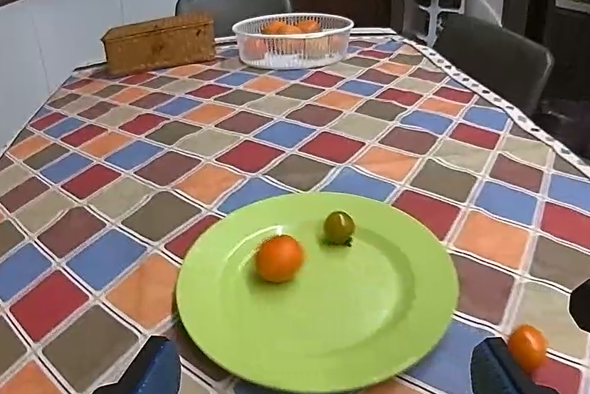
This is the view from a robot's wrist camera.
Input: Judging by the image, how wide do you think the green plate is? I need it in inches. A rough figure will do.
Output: 9
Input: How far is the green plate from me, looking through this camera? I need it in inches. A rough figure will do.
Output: 13
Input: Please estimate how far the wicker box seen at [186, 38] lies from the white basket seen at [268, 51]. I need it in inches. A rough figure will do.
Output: 8
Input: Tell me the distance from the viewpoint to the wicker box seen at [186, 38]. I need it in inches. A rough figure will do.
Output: 35
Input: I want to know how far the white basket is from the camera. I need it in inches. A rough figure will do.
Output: 33
